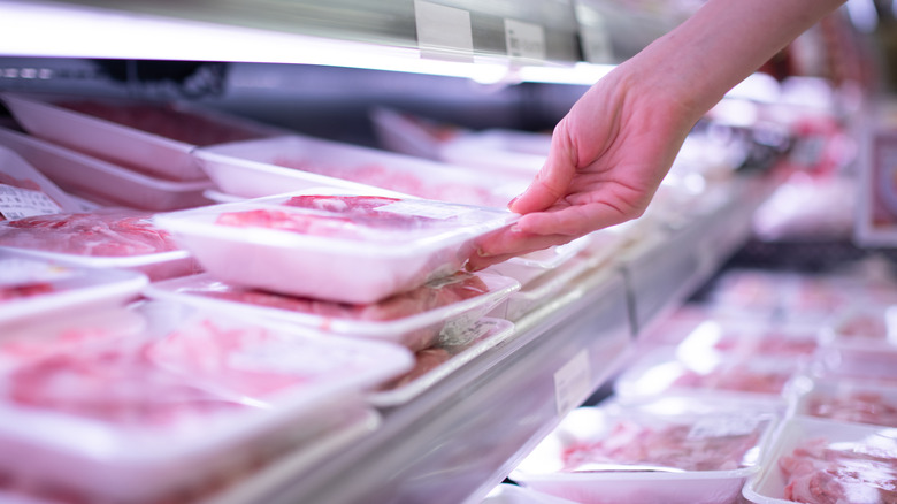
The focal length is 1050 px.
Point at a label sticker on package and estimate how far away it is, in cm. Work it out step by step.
Pixel: (423, 210)
Opposite edges: (376, 207), (469, 211)
Size in the image = √((469 - 376)² + (211 - 207)²) = 93 px
Physical size ≈ 5.3 cm
Depth = focal length · physical size / size in the image = 1050 · 5.3 / 93 = 59.8 cm
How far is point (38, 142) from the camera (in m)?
0.72
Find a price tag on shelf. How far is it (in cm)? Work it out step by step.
Pixel: (572, 383)
Opposite edges: (561, 415), (583, 349)
Size in the image = √((583 - 561)² + (415 - 349)²) = 70 px
Physical size ≈ 4.6 cm
Depth = focal length · physical size / size in the image = 1050 · 4.6 / 70 = 69.0 cm
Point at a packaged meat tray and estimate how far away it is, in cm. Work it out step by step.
Pixel: (358, 321)
Opposite edges: (144, 294), (503, 300)
Size in the image = √((503 - 144)² + (300 - 294)²) = 359 px
Physical size ≈ 18.1 cm
Depth = focal length · physical size / size in the image = 1050 · 18.1 / 359 = 52.9 cm
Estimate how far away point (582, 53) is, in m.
0.79
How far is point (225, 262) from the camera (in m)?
0.53
